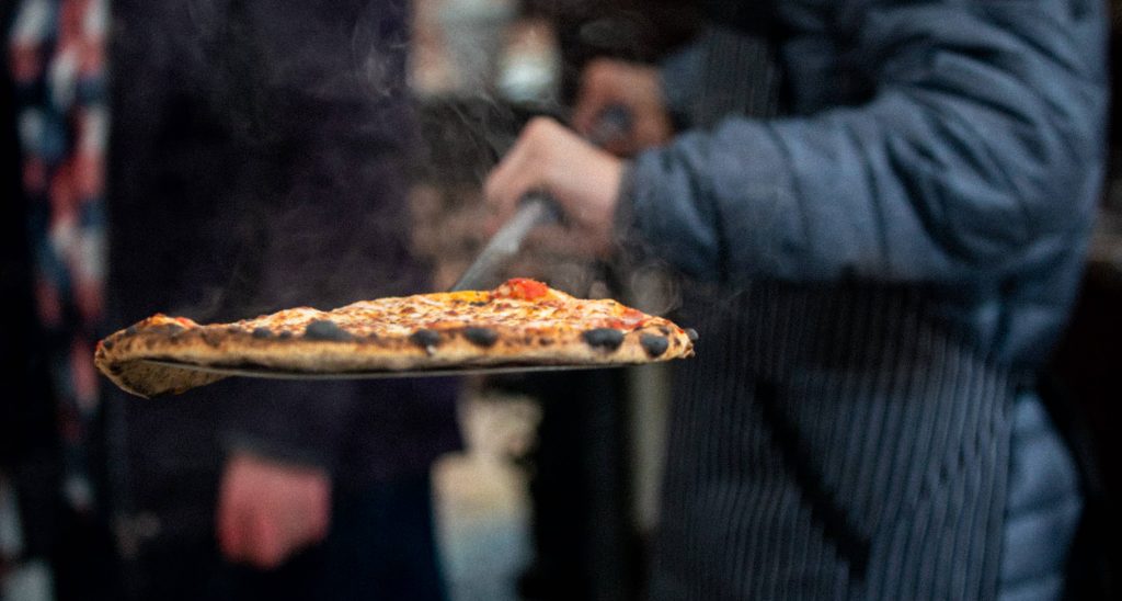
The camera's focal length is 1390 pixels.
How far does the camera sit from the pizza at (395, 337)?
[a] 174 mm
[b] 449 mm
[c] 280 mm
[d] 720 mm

d

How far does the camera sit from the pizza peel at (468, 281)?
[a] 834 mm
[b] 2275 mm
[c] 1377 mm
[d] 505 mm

a

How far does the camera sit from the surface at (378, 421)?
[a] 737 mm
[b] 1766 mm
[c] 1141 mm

c

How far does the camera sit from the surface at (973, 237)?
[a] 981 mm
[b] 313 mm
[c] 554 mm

a

